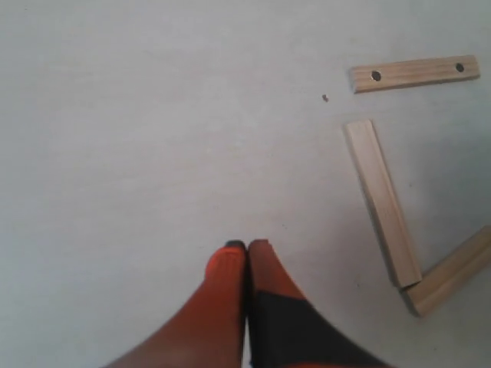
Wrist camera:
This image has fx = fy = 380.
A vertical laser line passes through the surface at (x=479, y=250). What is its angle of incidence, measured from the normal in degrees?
5°
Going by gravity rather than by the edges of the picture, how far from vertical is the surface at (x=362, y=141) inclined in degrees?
75°
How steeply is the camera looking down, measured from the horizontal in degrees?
73°
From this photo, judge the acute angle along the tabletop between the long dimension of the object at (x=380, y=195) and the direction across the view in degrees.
74°
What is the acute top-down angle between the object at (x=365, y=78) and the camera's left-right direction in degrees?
12°
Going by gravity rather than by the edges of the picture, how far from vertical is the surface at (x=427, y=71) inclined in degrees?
86°
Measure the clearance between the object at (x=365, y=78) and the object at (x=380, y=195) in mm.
20 mm
